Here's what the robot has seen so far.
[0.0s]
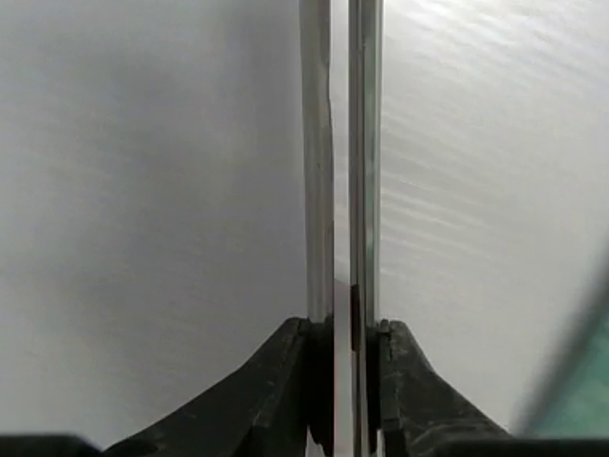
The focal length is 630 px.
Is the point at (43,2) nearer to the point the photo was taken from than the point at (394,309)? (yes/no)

Yes

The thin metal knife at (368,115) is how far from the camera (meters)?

0.142 m

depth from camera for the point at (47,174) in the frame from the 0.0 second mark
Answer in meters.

0.150 m

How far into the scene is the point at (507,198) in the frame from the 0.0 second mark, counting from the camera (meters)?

0.155 m

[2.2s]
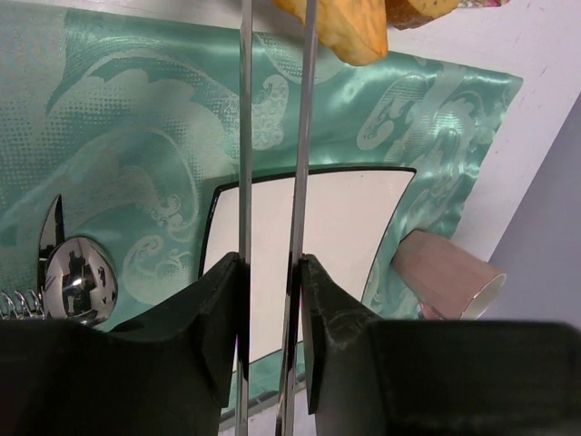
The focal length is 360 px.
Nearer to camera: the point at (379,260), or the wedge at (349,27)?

The wedge at (349,27)

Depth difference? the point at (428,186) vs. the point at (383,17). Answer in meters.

0.225 m

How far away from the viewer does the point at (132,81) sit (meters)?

0.184 m

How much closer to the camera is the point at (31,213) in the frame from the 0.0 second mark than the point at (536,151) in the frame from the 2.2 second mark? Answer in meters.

0.410 m

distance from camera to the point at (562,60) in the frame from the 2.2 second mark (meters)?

0.461 m

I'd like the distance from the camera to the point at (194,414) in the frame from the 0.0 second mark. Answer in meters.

0.090 m

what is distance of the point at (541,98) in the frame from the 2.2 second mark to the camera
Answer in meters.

0.483 m

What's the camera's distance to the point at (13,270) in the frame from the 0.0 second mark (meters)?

0.158 m

